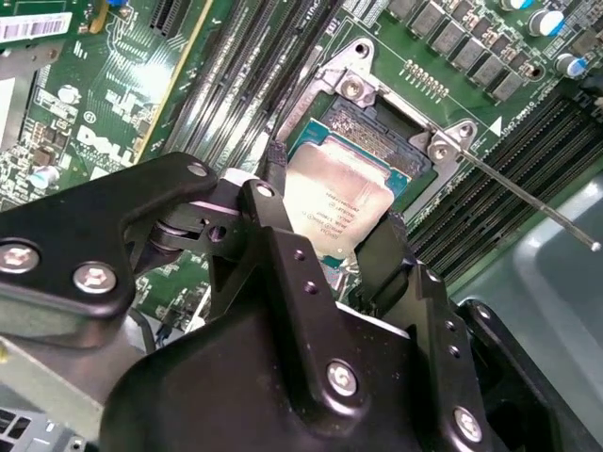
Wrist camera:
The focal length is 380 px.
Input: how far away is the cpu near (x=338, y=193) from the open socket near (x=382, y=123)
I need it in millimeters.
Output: 39 millimeters
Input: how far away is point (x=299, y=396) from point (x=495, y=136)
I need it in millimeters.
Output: 146 millimeters
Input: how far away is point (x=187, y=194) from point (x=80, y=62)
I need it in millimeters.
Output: 102 millimeters
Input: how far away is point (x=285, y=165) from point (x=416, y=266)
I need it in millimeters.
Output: 57 millimeters
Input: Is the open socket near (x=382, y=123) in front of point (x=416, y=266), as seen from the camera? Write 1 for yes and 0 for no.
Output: 0
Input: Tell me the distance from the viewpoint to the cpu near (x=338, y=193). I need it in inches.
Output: 5.6 inches
